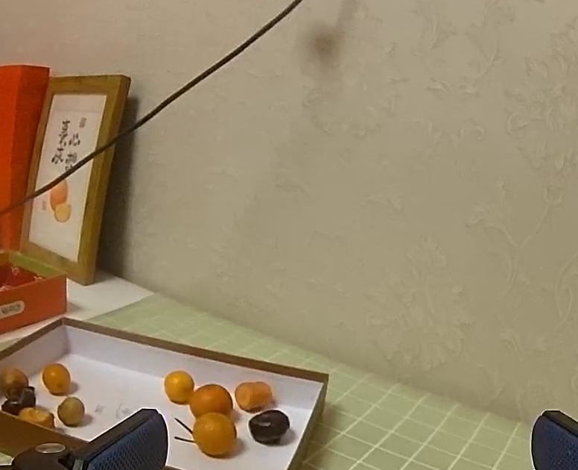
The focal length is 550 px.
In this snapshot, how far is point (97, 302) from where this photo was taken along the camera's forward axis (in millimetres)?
820

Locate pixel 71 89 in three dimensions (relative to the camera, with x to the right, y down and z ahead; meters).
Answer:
(-0.405, -0.271, 0.956)

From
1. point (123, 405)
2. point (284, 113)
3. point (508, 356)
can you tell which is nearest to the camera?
point (123, 405)

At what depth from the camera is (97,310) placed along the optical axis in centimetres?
79.5

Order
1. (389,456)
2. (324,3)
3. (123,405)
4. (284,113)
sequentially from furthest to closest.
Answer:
(284,113)
(324,3)
(123,405)
(389,456)

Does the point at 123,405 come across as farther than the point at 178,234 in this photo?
No

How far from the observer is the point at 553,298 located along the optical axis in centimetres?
56.0

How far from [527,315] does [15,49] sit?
121.0 cm

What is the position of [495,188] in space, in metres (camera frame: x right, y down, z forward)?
(0.228, -0.054, 0.589)

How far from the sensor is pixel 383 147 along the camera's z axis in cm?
66.3

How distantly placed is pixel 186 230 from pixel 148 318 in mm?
162

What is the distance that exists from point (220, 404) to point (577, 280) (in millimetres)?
394

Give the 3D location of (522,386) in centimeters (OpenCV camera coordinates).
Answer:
(26.8, 17.3, 58.7)

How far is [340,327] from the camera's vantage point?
722 millimetres

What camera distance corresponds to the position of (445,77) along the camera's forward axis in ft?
1.996

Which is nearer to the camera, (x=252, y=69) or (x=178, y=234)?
(x=252, y=69)

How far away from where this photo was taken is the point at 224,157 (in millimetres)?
805

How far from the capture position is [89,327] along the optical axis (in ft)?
2.057

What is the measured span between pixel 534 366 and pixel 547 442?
0.523 meters

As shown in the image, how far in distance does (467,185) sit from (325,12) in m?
0.292

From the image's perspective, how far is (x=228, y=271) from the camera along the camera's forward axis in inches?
32.45

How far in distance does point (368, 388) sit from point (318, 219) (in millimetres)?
226

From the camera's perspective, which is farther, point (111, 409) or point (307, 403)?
point (307, 403)
